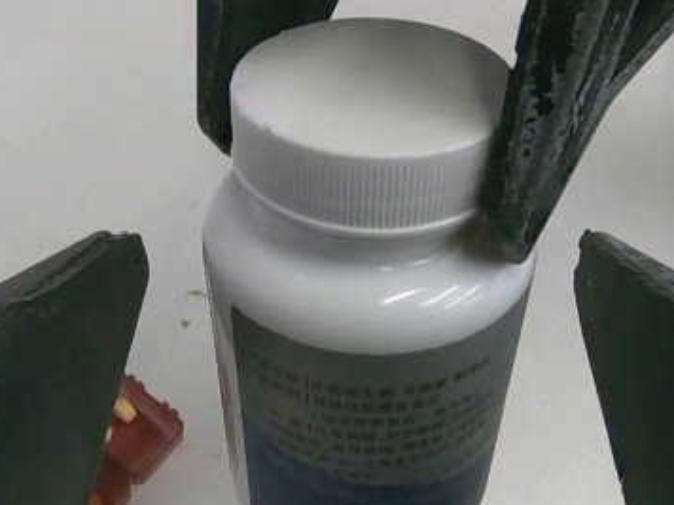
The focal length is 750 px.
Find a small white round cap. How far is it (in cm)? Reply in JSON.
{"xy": [364, 118], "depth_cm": 9.1}
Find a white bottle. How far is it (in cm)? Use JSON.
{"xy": [368, 307], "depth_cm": 9.4}
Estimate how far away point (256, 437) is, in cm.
11.4
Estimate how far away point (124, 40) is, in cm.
44.2
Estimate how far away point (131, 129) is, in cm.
40.0
